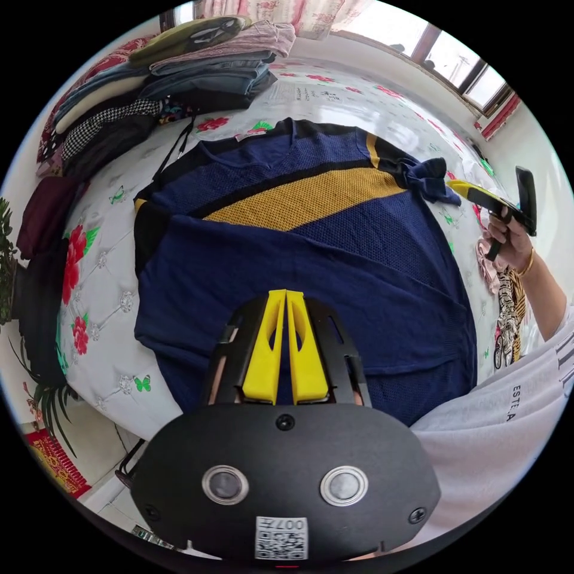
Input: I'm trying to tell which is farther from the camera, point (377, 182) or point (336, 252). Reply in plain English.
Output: Point (377, 182), by depth.
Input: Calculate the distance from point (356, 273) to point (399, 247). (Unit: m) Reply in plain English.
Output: I get 0.091m.
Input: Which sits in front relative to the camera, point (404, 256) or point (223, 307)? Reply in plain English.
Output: It looks like point (223, 307) is nearer.
